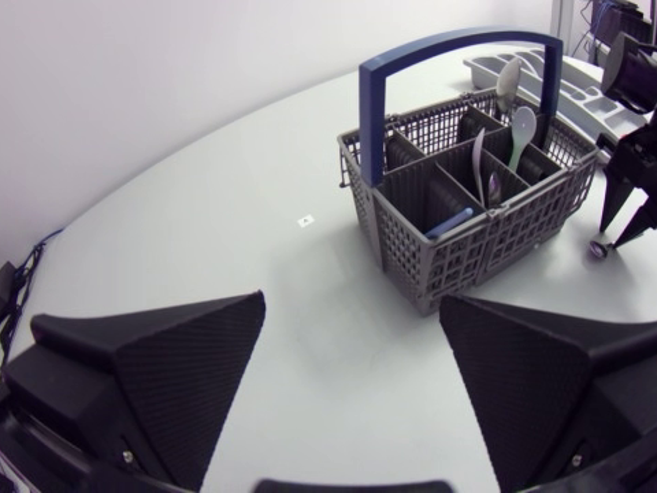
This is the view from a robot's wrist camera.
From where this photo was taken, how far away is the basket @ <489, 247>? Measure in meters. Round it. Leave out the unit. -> 0.22
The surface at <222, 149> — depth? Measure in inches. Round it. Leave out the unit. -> 21
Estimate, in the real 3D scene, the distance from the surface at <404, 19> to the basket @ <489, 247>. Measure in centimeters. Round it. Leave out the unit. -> 72
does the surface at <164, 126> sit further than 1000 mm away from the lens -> No.
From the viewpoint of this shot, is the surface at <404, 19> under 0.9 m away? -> Yes.
